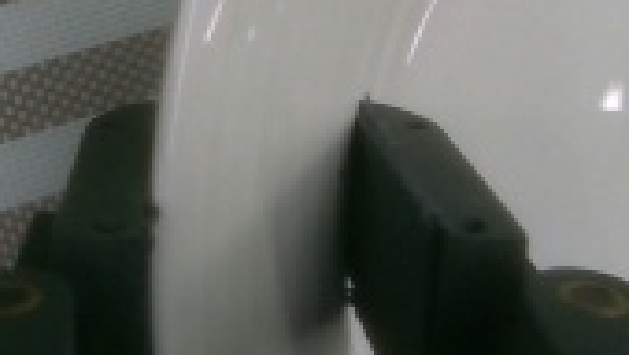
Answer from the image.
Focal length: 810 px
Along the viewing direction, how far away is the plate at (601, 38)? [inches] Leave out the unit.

6.3

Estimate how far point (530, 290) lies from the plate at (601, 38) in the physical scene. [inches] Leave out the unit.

4.0

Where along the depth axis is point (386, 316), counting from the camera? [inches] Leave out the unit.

3.2

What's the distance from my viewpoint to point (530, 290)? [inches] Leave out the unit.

2.8

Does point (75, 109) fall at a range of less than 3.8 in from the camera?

Nope

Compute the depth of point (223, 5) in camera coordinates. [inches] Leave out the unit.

3.0

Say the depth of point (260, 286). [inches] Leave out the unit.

3.3

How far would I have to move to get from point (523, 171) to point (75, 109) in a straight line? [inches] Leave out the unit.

3.3

